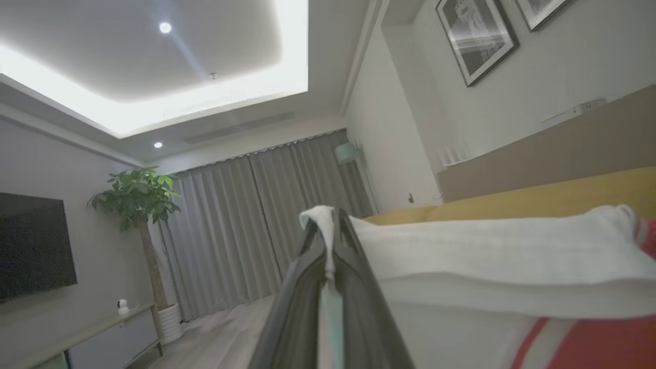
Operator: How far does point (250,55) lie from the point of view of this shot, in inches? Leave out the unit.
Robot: 96.7
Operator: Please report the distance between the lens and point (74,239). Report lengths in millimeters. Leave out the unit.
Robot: 2067
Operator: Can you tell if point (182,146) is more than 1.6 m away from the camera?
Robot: Yep
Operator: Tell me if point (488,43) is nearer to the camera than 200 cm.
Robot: Yep
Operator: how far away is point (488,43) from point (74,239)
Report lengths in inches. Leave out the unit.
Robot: 134.8
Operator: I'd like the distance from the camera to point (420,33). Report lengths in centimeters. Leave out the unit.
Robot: 194.5
